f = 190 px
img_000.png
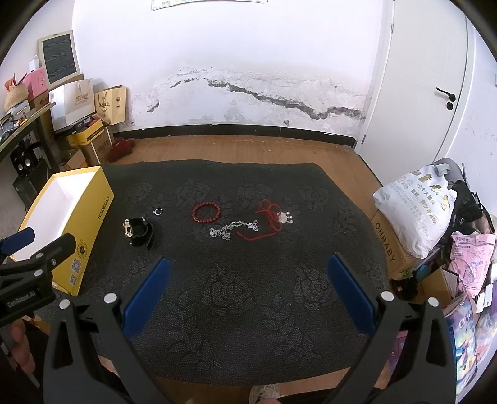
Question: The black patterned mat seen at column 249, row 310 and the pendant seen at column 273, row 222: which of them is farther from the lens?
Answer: The pendant.

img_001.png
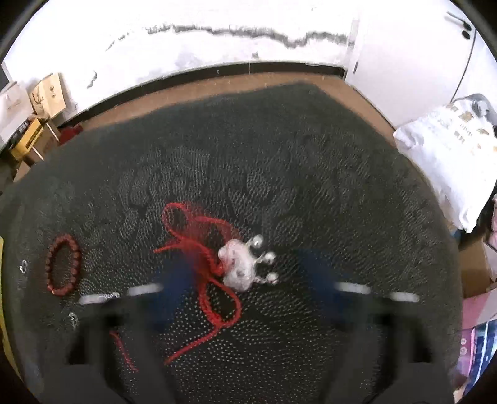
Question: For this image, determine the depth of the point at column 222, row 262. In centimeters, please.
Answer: Approximately 11.7 centimeters.

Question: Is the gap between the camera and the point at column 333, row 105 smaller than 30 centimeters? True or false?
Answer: True.

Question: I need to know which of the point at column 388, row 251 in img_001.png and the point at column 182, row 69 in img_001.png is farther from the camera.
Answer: The point at column 182, row 69 in img_001.png.

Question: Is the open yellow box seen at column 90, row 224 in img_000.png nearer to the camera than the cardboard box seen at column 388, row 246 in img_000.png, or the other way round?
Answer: The open yellow box.

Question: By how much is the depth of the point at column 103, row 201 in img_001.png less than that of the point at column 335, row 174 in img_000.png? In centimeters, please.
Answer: 122.9 centimeters.

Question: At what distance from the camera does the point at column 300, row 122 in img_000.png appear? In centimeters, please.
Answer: Approximately 159.9 centimeters.

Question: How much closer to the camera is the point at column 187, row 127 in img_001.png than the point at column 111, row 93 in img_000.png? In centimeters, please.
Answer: 88.7 centimeters.

